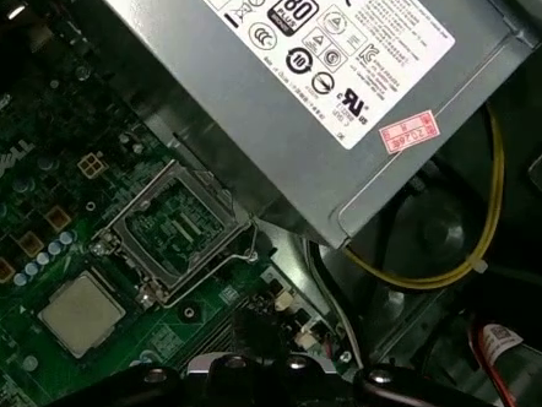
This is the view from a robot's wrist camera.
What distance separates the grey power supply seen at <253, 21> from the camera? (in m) It's 0.123 m away.
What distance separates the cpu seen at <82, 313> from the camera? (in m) It's 0.240 m away.
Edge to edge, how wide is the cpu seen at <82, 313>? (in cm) It's about 3.4 cm across.
